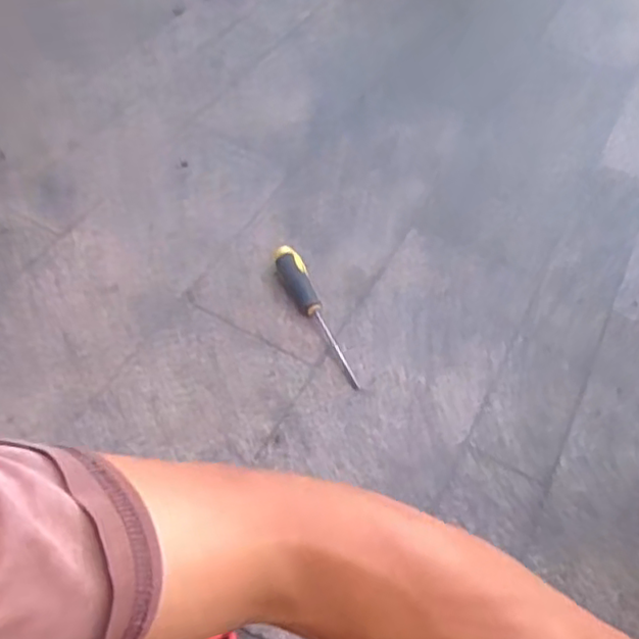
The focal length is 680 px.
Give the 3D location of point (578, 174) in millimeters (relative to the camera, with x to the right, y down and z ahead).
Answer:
(423, -238, 1114)

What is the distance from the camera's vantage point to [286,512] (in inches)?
11.99

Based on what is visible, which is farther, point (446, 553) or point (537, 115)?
point (537, 115)

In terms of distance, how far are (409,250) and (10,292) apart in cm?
53.1

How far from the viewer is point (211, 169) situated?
103.5 centimetres

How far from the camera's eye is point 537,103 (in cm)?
121.0

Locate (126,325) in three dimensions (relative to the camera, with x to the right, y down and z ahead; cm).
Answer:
(-23.7, 0.7, 83.7)

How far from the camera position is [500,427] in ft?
2.666

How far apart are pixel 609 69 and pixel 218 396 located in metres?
0.990

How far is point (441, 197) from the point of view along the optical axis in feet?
3.400

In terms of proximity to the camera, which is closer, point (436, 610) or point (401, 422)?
point (436, 610)

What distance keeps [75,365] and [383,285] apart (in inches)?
16.11

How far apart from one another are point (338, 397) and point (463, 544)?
501mm

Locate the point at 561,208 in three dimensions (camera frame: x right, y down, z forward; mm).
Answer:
(379, -173, 1065)

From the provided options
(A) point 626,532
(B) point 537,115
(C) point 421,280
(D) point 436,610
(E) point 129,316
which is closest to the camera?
(D) point 436,610

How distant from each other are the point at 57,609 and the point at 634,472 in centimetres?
71.7

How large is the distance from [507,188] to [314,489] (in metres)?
0.871

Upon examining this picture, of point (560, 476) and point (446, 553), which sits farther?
point (560, 476)

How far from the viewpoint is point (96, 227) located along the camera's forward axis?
913mm

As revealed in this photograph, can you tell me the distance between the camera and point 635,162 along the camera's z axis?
1.134 metres

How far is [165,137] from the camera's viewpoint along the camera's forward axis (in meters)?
1.084

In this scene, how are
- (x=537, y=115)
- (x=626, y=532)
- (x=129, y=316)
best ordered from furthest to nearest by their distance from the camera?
(x=537, y=115), (x=129, y=316), (x=626, y=532)

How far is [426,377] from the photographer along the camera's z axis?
2.746 ft
